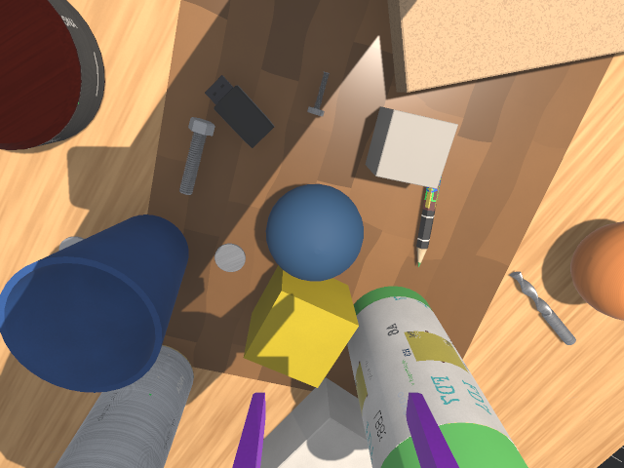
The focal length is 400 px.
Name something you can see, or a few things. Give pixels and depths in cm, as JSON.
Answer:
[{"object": "cup", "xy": [95, 308], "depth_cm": 22.8}, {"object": "bolt", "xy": [320, 97], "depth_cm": 22.8}, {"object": "coin", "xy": [230, 257], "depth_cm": 26.4}, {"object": "pencil", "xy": [426, 221], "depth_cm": 25.5}, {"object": "ball", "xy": [314, 232], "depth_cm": 20.4}, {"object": "cube", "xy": [300, 327], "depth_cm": 22.9}]

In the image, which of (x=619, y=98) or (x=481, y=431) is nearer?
(x=481, y=431)

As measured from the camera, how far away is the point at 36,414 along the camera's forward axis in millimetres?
306

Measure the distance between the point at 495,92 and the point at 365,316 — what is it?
158mm

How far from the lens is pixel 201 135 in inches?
9.02

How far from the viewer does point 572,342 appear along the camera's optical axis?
29.2 cm

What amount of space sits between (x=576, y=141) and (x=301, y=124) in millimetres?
172

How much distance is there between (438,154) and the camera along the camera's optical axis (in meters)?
0.21

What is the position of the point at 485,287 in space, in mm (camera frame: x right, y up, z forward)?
(123, -38, 282)

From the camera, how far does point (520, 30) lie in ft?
0.66

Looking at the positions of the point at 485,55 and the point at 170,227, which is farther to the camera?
the point at 170,227

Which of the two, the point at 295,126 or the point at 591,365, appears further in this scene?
the point at 591,365

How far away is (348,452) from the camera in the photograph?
0.28m

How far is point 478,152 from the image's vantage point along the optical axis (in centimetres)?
24.9

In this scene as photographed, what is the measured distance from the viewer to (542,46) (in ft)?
0.67

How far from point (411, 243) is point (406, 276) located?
0.03 metres

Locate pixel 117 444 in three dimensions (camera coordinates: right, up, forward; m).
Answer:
(-0.101, -0.109, 0.206)

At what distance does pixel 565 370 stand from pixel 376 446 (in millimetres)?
213
